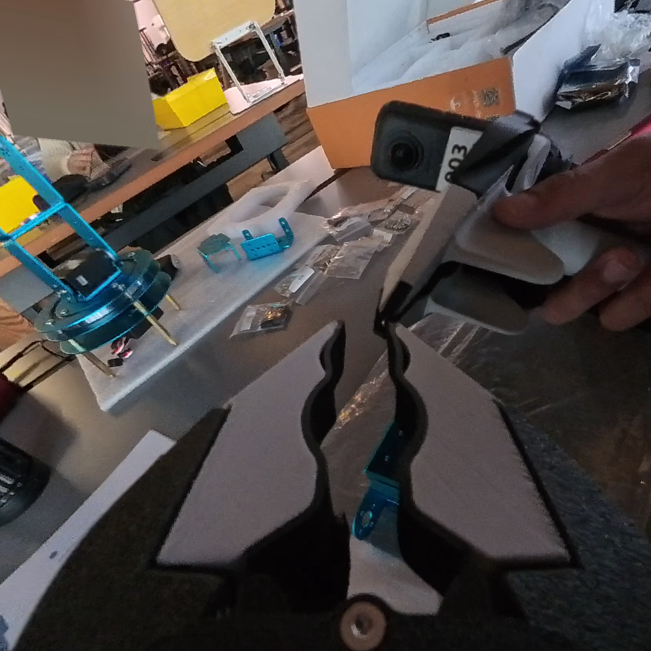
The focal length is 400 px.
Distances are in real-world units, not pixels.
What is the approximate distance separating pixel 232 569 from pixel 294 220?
0.507 metres

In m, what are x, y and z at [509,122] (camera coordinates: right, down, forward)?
(0.086, -0.090, 0.186)

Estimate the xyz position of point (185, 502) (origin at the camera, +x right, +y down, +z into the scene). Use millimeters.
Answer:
(-24, 32, 72)

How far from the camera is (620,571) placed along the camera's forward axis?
0.174 feet

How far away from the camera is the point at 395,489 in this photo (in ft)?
0.620

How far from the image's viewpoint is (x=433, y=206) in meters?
0.169

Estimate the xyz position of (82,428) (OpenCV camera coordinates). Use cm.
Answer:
(-22.1, 9.9, 39.6)

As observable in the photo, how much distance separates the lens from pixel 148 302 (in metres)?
0.404

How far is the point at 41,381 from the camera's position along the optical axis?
514mm

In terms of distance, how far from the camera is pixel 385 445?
0.700ft

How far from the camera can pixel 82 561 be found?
64 millimetres

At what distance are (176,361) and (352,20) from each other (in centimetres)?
51.1

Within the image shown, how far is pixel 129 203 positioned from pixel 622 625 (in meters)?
1.457

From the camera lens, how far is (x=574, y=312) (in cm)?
19.7

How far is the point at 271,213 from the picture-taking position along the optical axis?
541 millimetres
